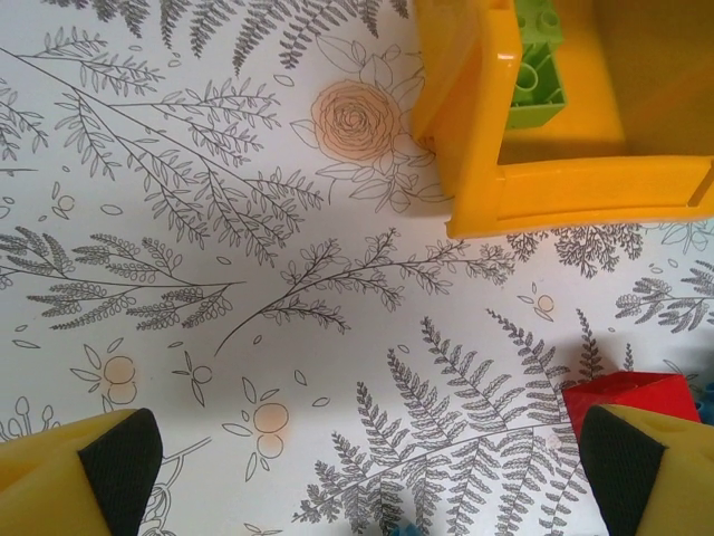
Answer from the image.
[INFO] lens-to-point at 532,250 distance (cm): 19.6
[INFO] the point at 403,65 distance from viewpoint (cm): 20.3
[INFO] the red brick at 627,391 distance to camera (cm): 15.9
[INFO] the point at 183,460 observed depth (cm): 15.6
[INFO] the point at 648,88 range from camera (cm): 19.6
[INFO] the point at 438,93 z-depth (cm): 15.6
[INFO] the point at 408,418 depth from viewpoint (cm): 17.2
